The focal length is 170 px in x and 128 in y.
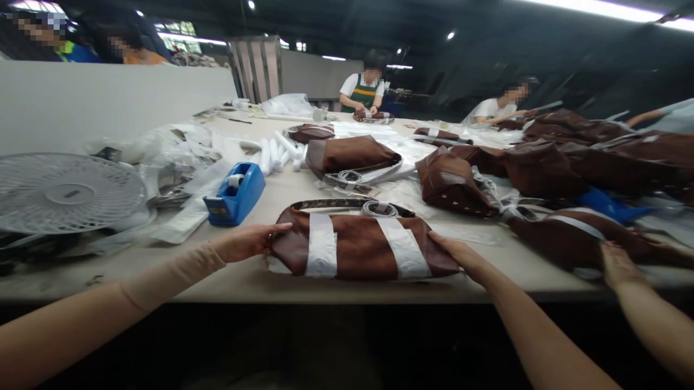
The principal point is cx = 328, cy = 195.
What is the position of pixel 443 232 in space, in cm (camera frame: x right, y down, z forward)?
(29.8, 12.8, 45.1)

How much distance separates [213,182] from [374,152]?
0.520 metres

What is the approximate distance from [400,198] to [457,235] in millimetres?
197

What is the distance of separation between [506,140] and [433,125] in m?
0.602

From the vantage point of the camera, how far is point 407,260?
293 mm

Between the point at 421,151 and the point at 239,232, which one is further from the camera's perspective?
the point at 421,151

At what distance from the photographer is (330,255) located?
0.286 metres

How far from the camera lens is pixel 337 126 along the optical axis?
124.5 cm

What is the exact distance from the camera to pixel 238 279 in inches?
11.57

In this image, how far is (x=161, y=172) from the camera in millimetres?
434

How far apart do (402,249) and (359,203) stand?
0.693 ft

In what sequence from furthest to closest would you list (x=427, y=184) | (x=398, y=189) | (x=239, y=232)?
(x=398, y=189)
(x=427, y=184)
(x=239, y=232)

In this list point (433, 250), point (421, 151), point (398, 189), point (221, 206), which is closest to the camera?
point (433, 250)

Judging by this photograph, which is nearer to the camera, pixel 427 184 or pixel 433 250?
pixel 433 250

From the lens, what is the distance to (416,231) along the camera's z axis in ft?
1.165

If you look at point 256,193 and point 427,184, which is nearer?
point 256,193

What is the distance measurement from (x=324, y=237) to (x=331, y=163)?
12.64 inches

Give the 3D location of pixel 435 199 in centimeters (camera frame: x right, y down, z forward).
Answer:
(32.3, 1.6, 52.5)

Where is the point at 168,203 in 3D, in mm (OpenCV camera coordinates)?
(-384, 28, 419)

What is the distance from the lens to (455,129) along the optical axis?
1.520m

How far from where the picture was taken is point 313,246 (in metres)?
0.296

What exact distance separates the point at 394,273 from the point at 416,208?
315 millimetres

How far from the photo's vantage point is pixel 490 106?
1.806m
